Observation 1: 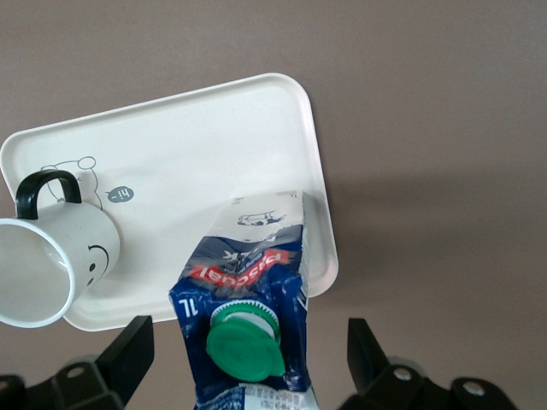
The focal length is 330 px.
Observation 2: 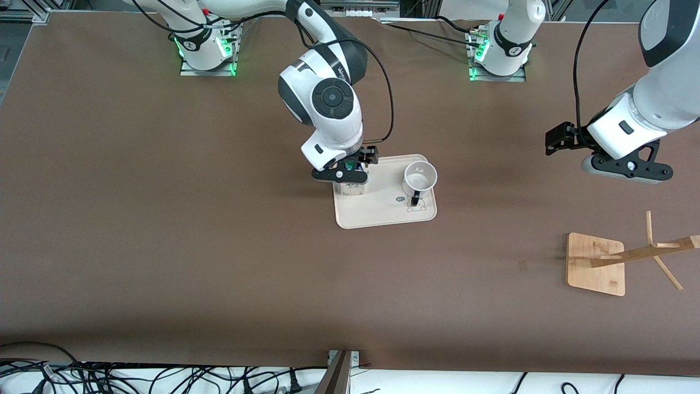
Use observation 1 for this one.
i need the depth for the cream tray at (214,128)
313 millimeters
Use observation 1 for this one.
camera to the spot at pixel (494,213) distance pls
320 millimeters
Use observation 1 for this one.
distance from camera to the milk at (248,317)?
139 millimeters
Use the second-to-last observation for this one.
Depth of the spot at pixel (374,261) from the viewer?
338 millimeters
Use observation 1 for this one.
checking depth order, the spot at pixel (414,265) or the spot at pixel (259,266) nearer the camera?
The spot at pixel (259,266)
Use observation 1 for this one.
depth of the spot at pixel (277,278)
148 millimeters
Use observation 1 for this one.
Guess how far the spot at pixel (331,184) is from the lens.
322 millimeters
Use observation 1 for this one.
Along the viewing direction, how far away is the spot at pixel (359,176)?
318 millimeters
